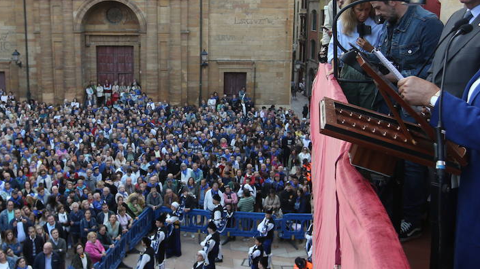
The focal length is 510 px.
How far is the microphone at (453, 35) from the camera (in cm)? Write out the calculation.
Opposite edges: (465, 18), (433, 83)
True span across the line of sight: about 35.5 cm
Apparent span = sqrt((465 - 433)^2 + (83 - 18)^2) = 72 px
Distance = focal length * true span / apparent span = 510 * 35.5 / 72 = 251.5 cm
